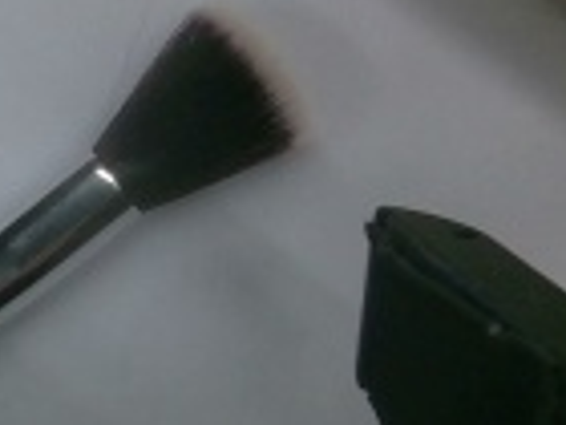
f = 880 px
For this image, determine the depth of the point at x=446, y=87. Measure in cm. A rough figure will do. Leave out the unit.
15

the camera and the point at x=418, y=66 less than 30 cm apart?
yes

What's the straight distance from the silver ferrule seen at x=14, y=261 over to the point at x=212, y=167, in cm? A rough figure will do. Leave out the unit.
3

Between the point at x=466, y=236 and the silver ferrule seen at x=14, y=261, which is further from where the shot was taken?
silver ferrule seen at x=14, y=261

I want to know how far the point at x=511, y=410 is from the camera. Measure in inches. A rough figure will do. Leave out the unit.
3

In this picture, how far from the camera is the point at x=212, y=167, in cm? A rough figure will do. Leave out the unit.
14

